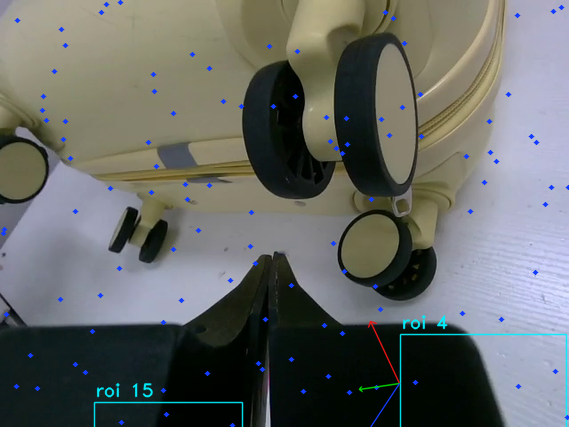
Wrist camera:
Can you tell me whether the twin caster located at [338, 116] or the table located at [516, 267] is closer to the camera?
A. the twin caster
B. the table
A

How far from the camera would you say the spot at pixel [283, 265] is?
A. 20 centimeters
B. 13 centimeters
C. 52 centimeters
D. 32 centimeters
B

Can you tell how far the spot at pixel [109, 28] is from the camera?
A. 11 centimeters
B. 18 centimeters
B

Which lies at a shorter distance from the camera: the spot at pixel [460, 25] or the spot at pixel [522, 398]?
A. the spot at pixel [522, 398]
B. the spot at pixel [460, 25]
B

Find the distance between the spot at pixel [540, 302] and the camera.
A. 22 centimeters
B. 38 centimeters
A

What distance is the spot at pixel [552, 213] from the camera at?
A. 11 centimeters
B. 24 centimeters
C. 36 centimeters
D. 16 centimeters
B

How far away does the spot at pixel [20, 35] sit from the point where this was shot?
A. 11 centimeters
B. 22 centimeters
B

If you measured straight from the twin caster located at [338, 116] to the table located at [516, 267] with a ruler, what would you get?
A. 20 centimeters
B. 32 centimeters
A

